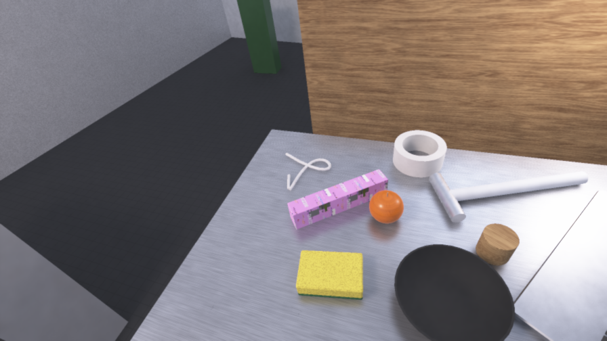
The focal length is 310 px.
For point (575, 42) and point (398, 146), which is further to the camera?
point (575, 42)

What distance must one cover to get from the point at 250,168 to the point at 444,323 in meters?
0.52

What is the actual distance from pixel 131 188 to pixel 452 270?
2.12m

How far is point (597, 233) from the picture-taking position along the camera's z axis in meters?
0.52

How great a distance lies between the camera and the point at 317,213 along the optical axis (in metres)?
0.60

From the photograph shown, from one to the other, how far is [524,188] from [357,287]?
394mm

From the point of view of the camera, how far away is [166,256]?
1642 millimetres

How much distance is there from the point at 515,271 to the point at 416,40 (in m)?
0.69

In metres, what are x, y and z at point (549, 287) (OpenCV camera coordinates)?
(0.372, 0.177, 0.462)

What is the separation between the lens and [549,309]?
440 millimetres

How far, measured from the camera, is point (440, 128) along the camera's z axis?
1.08 meters

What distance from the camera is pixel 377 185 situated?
0.61 metres

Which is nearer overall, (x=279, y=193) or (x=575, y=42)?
(x=279, y=193)

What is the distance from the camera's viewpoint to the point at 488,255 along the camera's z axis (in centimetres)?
50.2

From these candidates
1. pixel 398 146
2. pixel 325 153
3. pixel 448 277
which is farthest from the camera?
pixel 325 153

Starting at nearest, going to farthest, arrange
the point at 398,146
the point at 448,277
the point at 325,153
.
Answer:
1. the point at 448,277
2. the point at 398,146
3. the point at 325,153

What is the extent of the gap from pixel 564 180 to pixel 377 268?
412 millimetres

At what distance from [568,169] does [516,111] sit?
382 millimetres

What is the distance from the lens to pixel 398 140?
2.292 ft

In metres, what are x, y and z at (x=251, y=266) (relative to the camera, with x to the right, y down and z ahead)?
(-0.095, 0.176, 0.562)

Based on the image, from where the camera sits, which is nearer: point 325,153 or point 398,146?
point 398,146

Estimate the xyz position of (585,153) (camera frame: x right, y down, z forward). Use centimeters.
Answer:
(90.1, -5.3, 97.6)

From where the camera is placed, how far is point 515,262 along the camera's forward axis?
508 mm
